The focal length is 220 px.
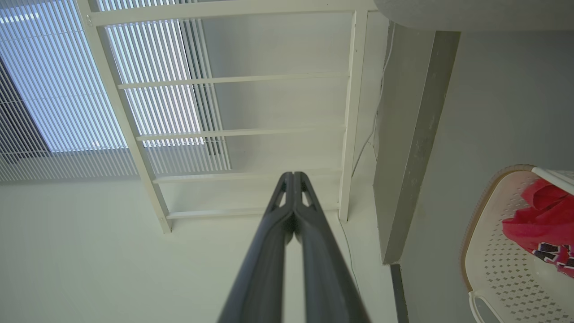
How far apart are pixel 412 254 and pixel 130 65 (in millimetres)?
1325

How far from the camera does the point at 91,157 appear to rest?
1.170 meters

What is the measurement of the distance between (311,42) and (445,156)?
66.3 centimetres

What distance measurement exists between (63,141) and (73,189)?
0.886ft

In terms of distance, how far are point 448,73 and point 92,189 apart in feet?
5.536

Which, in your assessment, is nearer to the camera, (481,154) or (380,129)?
(481,154)

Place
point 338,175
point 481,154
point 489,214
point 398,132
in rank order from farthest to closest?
point 338,175
point 398,132
point 481,154
point 489,214

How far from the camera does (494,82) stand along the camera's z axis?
481 millimetres

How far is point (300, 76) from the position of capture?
76.3cm

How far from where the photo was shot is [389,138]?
884mm

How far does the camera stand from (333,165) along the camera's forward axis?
45.22 inches

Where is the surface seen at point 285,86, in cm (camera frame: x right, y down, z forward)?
(-0.2, -33.6, 99.2)

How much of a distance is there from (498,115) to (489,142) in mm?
67

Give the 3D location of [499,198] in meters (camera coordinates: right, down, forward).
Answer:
(0.369, 0.066, 0.365)

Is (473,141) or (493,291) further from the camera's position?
(473,141)

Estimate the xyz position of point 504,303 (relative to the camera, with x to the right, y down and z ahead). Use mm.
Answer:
(408, 267, 383)

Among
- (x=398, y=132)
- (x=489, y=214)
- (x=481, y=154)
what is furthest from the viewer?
(x=398, y=132)

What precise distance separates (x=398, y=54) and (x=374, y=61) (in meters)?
0.152

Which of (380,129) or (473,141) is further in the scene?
(380,129)

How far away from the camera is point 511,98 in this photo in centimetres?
44.4

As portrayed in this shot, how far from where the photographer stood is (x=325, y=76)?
0.759 metres

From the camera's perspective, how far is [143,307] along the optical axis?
3.171 feet

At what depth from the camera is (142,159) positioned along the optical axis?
89.1 cm
